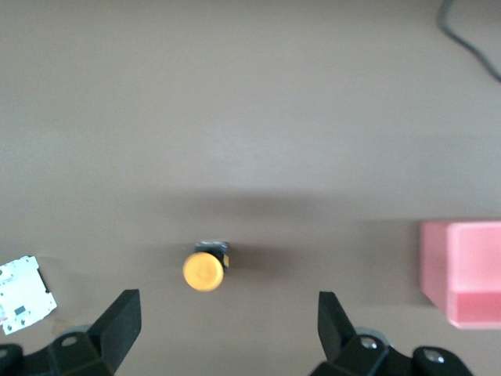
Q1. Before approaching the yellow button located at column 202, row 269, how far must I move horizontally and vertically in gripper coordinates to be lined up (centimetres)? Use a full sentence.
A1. The in-plane displacement from the gripper axis to the yellow button located at column 202, row 269 amounts to 3.8 centimetres left and 3.7 centimetres down.

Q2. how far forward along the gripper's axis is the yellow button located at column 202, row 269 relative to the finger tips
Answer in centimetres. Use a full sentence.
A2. The forward distance from the fingertips along the gripper's axis to the yellow button located at column 202, row 269 is 13.7 centimetres.

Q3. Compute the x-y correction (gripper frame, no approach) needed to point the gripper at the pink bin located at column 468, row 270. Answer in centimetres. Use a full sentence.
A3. To center the pink bin located at column 468, row 270 on the tool axis, the gripper moves 28.3 centimetres right and 6.6 centimetres down.

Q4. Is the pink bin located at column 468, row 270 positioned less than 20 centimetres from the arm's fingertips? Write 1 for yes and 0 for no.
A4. 0

